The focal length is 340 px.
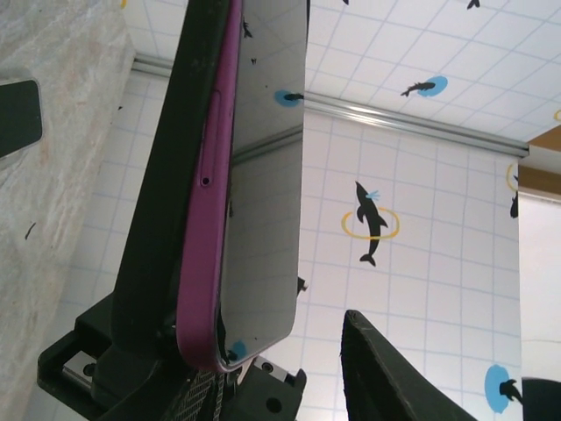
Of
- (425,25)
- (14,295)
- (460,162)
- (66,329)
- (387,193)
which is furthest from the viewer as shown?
(460,162)

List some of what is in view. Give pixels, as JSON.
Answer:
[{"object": "phone", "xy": [263, 175]}]

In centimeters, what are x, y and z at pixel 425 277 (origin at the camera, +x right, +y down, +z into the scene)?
(32.6, 14.6, 76.4)

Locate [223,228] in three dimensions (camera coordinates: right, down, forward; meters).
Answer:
(-0.012, 0.003, 0.071)

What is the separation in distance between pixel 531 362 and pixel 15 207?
6.308 feet

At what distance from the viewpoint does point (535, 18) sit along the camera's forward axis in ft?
1.75

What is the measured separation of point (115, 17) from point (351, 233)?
0.60 meters

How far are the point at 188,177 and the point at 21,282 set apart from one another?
501 millimetres

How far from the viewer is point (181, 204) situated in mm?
69

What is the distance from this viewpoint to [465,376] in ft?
2.40

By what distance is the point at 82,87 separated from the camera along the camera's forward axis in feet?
1.66

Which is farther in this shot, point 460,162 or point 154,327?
point 460,162

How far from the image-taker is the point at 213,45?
0.264 ft

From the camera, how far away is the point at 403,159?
32.27 inches

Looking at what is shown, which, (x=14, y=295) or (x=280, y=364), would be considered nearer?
(x=14, y=295)

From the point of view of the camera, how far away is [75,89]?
0.49m

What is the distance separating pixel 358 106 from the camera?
0.80 m

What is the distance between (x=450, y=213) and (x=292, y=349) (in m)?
0.48
